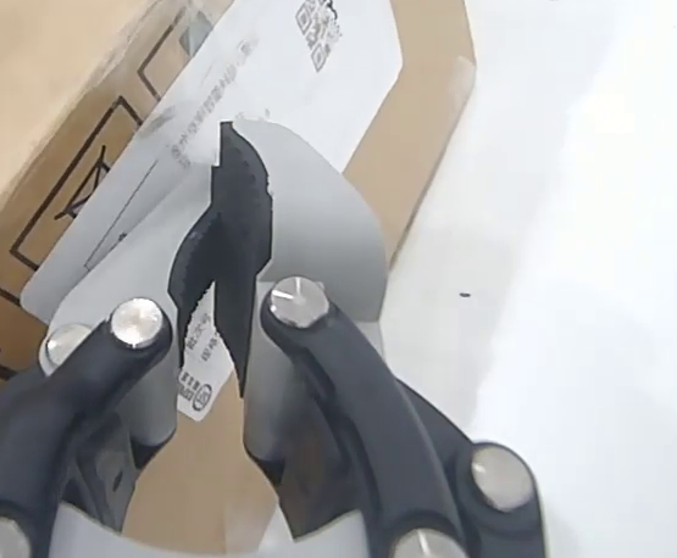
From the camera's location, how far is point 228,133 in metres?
0.107

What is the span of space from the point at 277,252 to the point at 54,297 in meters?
0.048

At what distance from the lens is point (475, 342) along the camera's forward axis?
0.219m

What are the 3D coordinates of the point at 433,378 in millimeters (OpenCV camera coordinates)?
(29, 34, 218)

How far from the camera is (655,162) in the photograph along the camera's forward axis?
0.227m

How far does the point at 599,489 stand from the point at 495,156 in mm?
121

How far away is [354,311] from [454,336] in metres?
0.134

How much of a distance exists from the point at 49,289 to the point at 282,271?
0.048 m

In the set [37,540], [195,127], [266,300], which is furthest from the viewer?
[195,127]

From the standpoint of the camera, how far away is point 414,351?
0.733 feet

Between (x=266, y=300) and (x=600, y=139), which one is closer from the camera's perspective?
(x=266, y=300)

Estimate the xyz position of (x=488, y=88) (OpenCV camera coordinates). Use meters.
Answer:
(0.063, -0.082, 0.262)

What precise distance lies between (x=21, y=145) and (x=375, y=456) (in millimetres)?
75

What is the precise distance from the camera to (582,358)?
8.20 inches

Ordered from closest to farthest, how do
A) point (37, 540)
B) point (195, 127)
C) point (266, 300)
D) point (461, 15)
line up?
point (37, 540), point (266, 300), point (195, 127), point (461, 15)

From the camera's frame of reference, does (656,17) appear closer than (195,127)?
No

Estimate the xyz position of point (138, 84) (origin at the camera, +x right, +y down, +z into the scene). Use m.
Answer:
(-0.039, -0.036, 0.104)

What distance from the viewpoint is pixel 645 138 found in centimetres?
23.2

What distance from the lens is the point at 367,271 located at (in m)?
0.093

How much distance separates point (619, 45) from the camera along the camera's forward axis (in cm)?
25.1

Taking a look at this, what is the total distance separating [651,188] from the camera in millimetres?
225

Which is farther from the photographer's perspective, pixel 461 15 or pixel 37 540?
pixel 461 15

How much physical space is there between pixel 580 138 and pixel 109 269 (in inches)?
7.92
